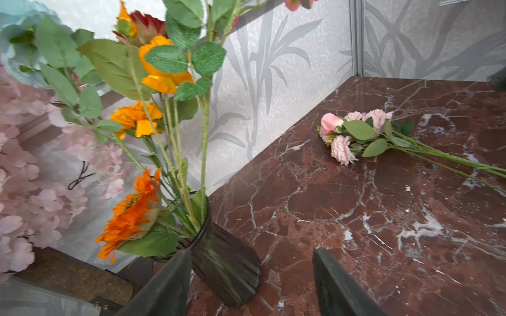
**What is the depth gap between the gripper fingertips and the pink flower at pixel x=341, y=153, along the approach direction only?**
33.3 centimeters along the approach axis.

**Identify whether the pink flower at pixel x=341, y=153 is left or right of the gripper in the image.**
Right for the pink flower at pixel x=341, y=153.

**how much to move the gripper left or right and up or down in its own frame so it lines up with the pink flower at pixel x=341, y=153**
It's 22.2 centimeters right and 10.1 centimeters down in the gripper's frame.

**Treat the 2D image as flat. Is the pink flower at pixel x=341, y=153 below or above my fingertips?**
In the 2D image, the pink flower at pixel x=341, y=153 is above the fingertips.

